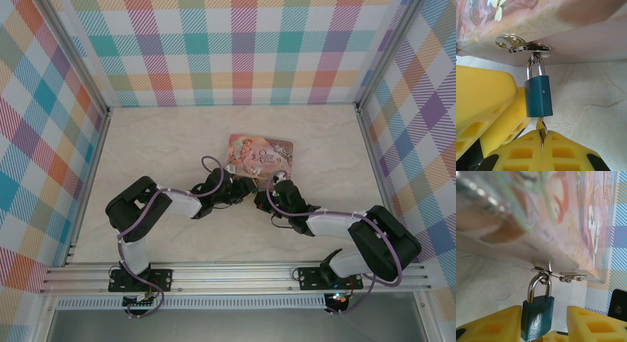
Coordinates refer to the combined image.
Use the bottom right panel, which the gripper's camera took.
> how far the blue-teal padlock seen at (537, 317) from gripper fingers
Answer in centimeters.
Approximately 0.6 centimeters.
